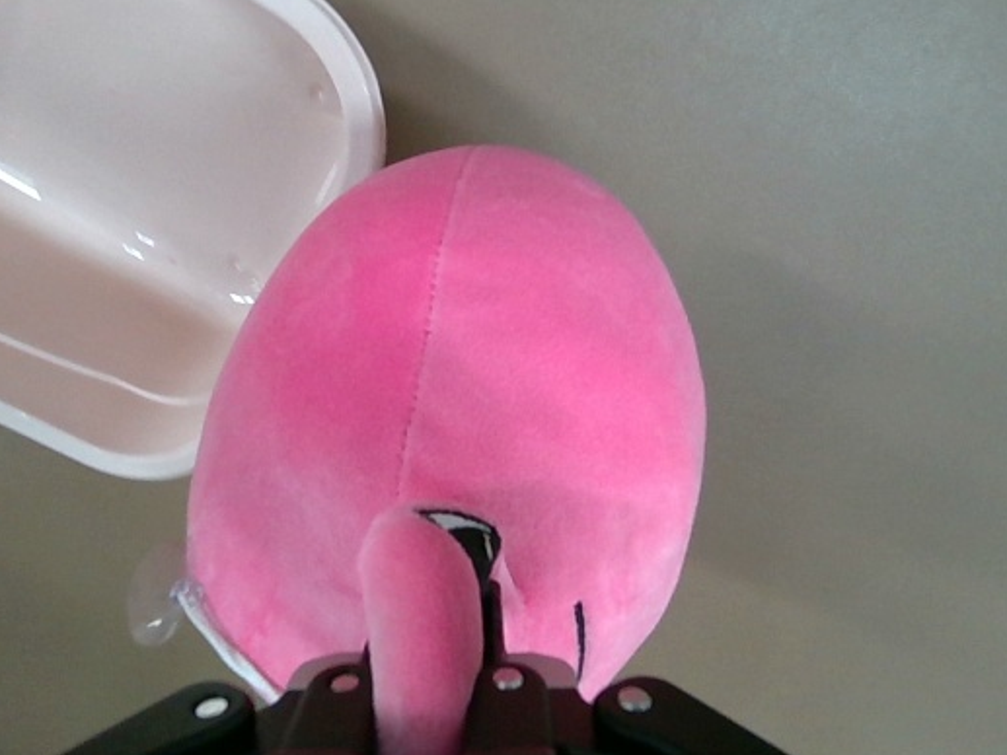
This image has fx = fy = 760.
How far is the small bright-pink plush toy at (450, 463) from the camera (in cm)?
19.0
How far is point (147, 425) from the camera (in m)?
0.360
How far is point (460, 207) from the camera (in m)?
0.192
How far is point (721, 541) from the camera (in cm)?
51.7
